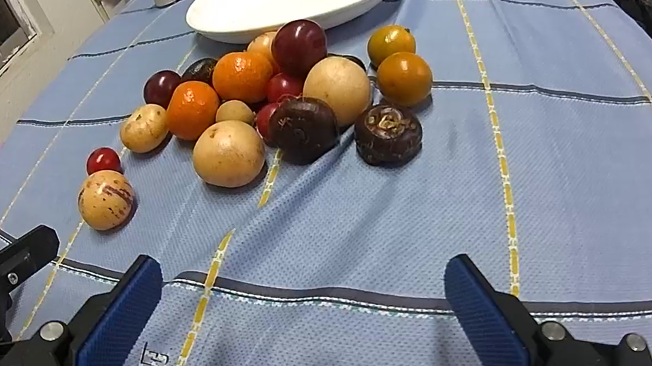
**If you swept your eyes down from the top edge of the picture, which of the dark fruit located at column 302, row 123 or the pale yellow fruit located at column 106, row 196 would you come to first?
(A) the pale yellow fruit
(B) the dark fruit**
B

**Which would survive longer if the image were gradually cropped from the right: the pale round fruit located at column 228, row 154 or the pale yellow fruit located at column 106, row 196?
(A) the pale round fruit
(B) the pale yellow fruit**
B

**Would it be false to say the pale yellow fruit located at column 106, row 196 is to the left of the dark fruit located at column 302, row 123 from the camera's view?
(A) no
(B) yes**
A

